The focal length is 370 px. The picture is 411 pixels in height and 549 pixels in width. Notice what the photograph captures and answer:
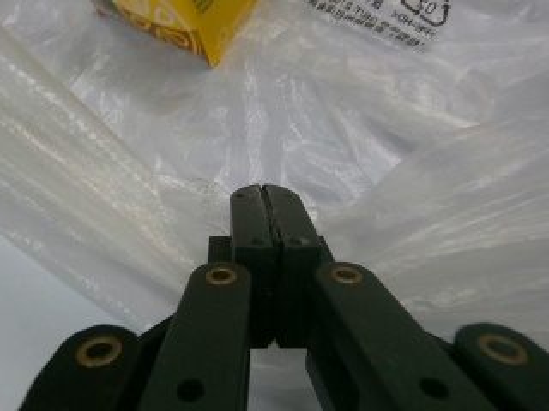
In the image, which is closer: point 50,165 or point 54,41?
point 50,165

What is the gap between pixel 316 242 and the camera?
0.080 metres

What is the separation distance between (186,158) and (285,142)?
33mm

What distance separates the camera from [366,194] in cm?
9.4

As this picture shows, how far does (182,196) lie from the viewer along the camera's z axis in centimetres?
10.0

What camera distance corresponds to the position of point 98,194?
4.27 inches

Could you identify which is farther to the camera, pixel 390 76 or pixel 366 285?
pixel 390 76

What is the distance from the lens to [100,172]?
4.52 inches

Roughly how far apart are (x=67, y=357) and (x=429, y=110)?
4.39 inches

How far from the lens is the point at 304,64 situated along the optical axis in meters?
0.128

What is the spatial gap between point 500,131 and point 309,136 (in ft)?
0.175

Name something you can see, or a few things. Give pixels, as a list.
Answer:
- crumpled film (407, 172)

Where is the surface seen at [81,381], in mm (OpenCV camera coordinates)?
(-26, 24, 49)

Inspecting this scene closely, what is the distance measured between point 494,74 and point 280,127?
0.213ft

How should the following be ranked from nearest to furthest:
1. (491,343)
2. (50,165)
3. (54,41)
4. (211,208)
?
(491,343)
(211,208)
(50,165)
(54,41)

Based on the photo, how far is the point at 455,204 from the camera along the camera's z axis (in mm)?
93

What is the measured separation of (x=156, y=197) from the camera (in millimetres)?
103

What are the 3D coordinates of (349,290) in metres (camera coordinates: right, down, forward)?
(0.014, 0.016, 0.071)
